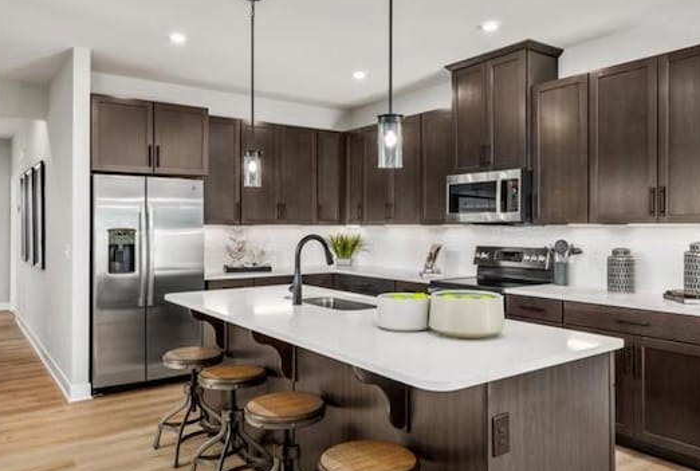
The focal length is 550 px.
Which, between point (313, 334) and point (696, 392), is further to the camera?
point (696, 392)

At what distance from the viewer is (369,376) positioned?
201cm

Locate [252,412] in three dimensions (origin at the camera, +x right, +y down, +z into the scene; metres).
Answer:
(-0.42, 0.76, 2.37)

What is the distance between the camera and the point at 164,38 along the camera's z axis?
4046 millimetres

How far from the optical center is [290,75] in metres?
5.15

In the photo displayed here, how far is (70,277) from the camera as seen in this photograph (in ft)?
14.5

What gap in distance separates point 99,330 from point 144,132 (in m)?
1.70

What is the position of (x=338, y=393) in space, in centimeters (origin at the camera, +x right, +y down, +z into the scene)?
(-5, 71, 251)

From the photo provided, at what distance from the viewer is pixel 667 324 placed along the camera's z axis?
321 cm

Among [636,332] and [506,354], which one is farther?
[636,332]

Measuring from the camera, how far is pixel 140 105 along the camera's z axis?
4653 millimetres

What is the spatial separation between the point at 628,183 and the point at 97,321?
160 inches

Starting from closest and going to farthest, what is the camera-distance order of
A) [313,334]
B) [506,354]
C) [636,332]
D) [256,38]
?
[506,354] → [313,334] → [636,332] → [256,38]

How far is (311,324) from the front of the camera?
2477 mm

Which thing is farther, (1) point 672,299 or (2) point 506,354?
(1) point 672,299

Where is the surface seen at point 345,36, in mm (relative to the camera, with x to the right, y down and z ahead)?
(-36, -1462, 4068)

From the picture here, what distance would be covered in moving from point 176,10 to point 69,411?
3.00 metres

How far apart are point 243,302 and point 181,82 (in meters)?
3.09

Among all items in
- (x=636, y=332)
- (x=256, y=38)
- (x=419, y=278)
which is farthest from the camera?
(x=419, y=278)

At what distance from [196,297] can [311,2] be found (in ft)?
6.41

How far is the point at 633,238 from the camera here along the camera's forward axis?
3975mm

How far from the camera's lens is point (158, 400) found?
4.38 metres

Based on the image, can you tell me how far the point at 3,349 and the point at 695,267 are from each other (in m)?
6.65
